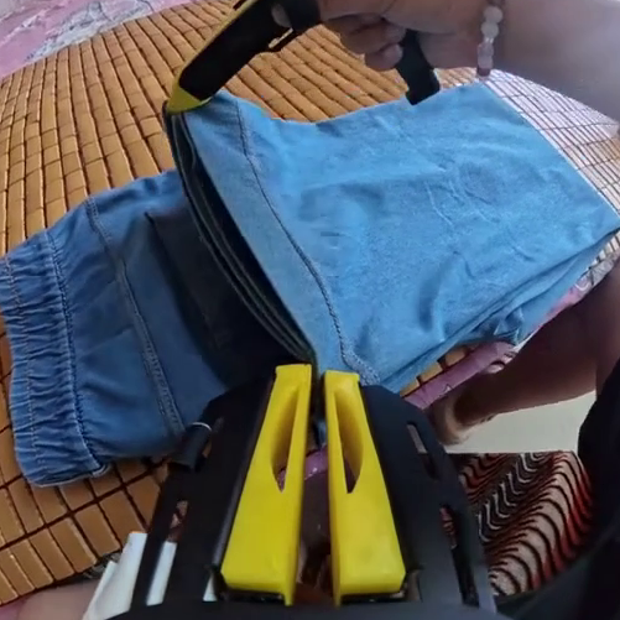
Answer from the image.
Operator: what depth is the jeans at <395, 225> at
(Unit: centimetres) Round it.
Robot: 27cm.
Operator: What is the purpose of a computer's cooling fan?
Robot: A cooling fan moves air through the computer to carry heat away from its components.
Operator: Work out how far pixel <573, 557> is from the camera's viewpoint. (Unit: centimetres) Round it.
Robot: 18cm.
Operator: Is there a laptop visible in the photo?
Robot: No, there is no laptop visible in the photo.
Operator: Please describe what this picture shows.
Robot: The picture shows black and yellow grippers, one of them held by a hand with a beaded bracelet, handling folded blue denim clothing on a brown tiled mat.
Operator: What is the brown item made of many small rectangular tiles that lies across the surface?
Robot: A tiled mat
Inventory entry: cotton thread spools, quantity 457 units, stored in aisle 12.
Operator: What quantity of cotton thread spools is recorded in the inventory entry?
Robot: 457 units
